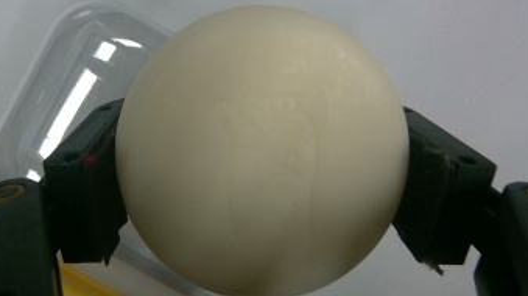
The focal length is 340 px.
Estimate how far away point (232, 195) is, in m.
0.071
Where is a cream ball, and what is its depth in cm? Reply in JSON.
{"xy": [262, 134], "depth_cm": 6.9}
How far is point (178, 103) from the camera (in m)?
0.071
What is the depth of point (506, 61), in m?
0.151
